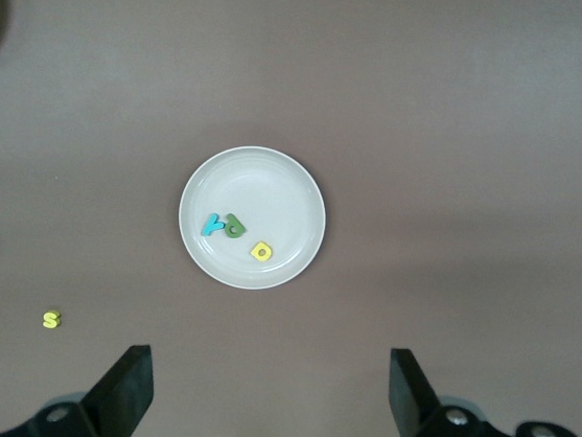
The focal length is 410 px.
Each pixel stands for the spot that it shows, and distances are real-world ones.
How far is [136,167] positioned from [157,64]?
14.2 centimetres

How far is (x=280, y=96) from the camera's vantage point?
53.8cm

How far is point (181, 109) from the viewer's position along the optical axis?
54.5cm

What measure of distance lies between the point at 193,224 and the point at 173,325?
163 mm

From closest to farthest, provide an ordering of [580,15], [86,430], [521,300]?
[86,430] → [580,15] → [521,300]

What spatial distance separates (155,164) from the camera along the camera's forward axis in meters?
0.561

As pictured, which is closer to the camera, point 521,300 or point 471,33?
point 471,33

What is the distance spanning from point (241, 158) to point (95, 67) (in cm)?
22.8

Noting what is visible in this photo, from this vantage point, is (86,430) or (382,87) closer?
(86,430)

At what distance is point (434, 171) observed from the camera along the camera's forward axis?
0.555m

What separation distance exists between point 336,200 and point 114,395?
0.466 meters

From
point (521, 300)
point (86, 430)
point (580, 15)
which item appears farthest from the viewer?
point (521, 300)

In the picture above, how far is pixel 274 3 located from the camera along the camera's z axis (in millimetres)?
514

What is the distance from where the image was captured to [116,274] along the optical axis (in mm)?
596

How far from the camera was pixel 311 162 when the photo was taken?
1.823 ft

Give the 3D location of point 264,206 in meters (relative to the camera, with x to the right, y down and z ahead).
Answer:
(-0.036, -0.017, 0.565)

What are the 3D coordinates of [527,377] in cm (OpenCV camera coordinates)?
(36.5, 24.6, 61.5)

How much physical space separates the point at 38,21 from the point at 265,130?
327mm

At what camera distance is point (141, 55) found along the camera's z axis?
531 mm

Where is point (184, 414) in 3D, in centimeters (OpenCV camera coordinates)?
(-16.7, 30.8, 64.2)

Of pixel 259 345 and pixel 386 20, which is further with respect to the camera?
pixel 259 345

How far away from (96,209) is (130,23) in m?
0.256

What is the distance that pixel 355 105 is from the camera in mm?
539
